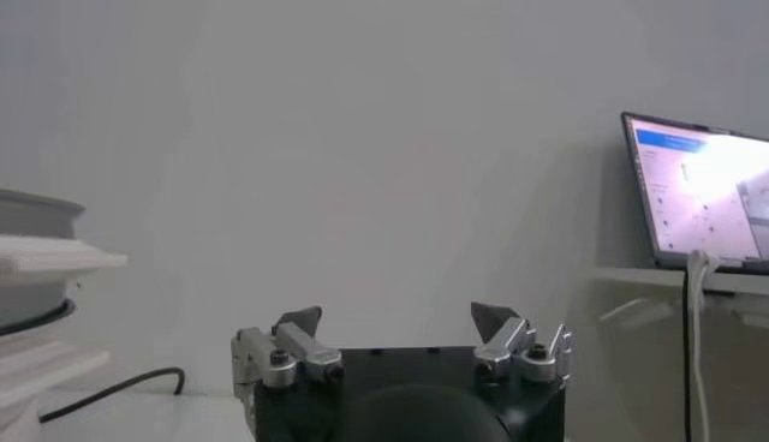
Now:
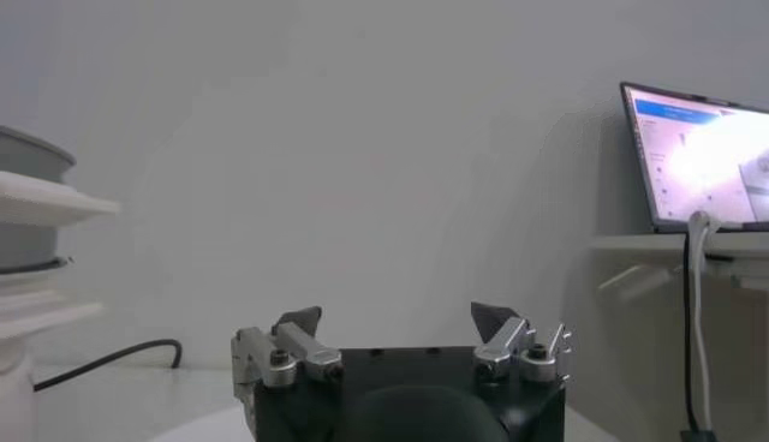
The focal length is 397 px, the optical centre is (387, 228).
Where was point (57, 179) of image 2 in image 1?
[66, 230]
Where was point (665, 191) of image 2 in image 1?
[666, 223]
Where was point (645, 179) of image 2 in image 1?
[646, 211]
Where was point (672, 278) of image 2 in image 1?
[672, 311]
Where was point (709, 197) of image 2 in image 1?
[711, 229]
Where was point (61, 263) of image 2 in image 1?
[69, 310]
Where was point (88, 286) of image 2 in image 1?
[95, 312]
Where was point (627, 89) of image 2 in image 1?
[628, 119]
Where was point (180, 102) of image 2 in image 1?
[188, 133]
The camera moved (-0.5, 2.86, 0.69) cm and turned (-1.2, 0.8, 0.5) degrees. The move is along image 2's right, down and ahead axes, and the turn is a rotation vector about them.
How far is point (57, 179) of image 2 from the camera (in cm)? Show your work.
In image 1: (66, 230)
Lens distortion: small
Corrected for the turn = (66, 230) rotated by (1.2, -0.8, -0.5) degrees = (57, 225)
Disparity in y = 225 - 179 = 46 px
Pixels from centre = 225 - 228 = -3 px
Depth = (focal length * move down - pixels from centre * move ahead) / disparity = (397 * 2.86 - (-3) * 0.69) / 46 = (1135.42 - (-2.07)) / 46 = 1137.49 / 46 = 24.7 cm
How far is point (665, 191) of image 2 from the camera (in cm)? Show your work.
In image 1: (666, 223)
Lens distortion: small
Corrected for the turn = (666, 223) rotated by (1.2, -0.8, -0.5) degrees = (658, 212)
Disparity in y = 212 - 191 = 21 px
Pixels from centre = 212 - 228 = -16 px
Depth = (focal length * move down - pixels from centre * move ahead) / disparity = (397 * 2.86 - (-16) * 0.69) / 21 = (1135.42 - (-11.04)) / 21 = 1146.46 / 21 = 54.6 cm
